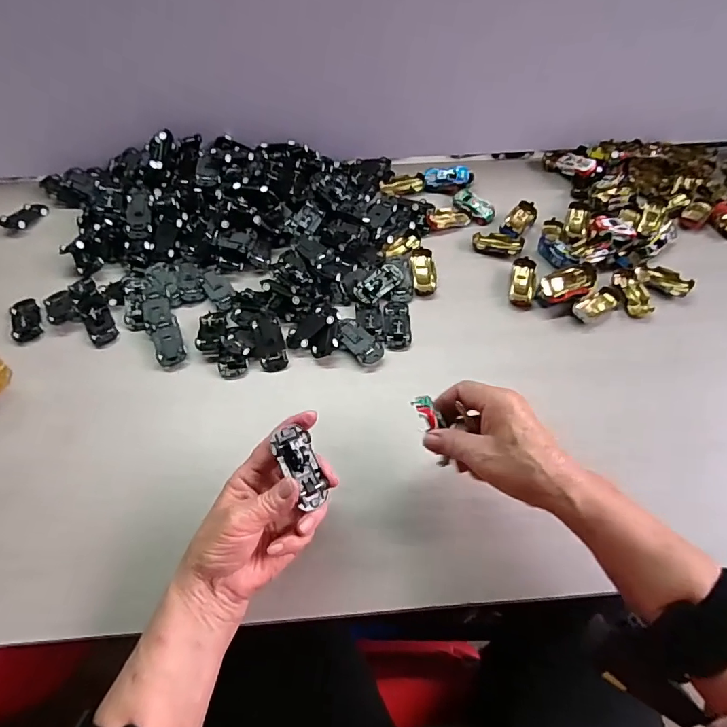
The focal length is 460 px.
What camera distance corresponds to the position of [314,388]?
495 millimetres

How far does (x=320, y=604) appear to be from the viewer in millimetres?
406

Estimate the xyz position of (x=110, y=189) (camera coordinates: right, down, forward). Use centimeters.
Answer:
(-33.1, -22.7, 60.5)

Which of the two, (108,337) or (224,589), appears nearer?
(224,589)

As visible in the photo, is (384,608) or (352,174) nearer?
(384,608)

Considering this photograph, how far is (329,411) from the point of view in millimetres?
482

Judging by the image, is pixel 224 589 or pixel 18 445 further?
pixel 18 445

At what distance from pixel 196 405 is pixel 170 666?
0.241 m

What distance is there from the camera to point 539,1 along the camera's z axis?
103.7 cm

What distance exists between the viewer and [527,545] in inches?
16.20

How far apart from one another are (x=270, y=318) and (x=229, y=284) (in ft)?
0.321

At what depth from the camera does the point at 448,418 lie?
391 millimetres

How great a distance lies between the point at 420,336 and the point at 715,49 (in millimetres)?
976

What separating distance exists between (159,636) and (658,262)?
64.9 cm

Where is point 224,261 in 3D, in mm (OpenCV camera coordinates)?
(-172, -127, 571)

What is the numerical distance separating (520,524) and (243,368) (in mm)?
317

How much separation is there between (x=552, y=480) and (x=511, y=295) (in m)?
0.293

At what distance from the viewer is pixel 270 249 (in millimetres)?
598

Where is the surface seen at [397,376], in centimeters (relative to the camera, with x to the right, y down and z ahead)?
(3.7, 1.3, 49.9)

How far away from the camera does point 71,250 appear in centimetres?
56.1

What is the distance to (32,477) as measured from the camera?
0.463 meters

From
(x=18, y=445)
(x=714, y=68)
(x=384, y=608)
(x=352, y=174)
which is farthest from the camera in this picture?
(x=714, y=68)

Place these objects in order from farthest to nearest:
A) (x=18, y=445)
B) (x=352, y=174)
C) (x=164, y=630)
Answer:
(x=352, y=174) → (x=18, y=445) → (x=164, y=630)
